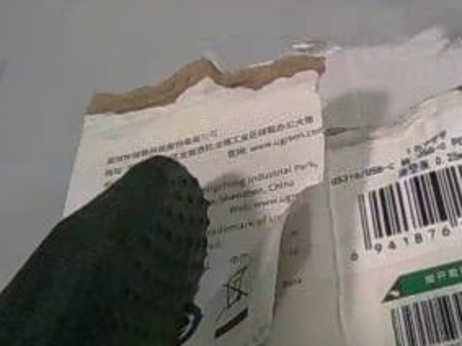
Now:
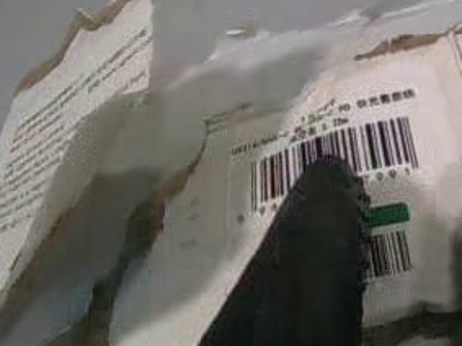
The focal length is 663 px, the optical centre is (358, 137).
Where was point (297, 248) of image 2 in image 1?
on the gripper
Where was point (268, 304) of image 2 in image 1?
on the gripper
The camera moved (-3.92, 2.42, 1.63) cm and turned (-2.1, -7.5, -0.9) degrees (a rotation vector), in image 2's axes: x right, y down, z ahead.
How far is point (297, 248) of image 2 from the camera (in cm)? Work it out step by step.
In image 1: it moves with the camera, so can't triangulate
Depth by eye ≈ 8.4 cm
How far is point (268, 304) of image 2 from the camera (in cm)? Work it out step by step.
In image 1: it moves with the camera, so can't triangulate
Depth by eye ≈ 7.3 cm
